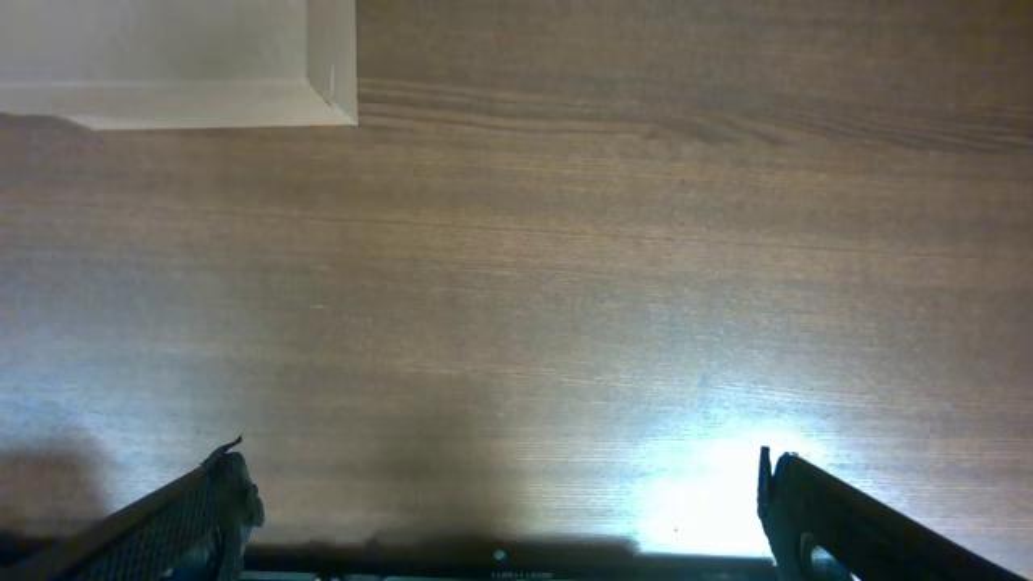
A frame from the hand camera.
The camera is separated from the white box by 27.1 cm.
